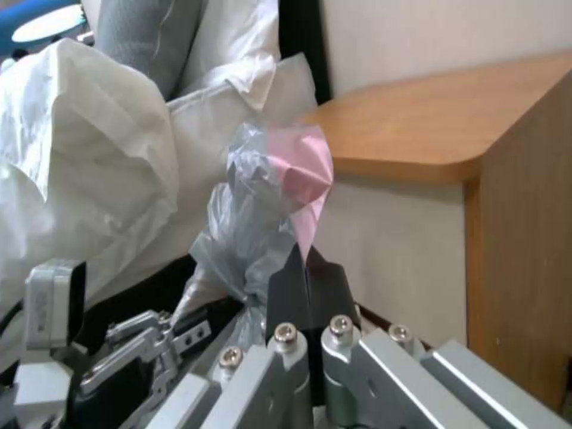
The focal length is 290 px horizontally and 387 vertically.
- Distance from camera to the spot at [357, 226]: does it exceed 130 millimetres?
= yes
- Between the spot at [28, 341] and the spot at [534, 251], which is further from where the shot was taken?
= spot at [534, 251]
- What's the camera's distance to the spot at [122, 233]? (Unit: millimeters) Number only.
= 441
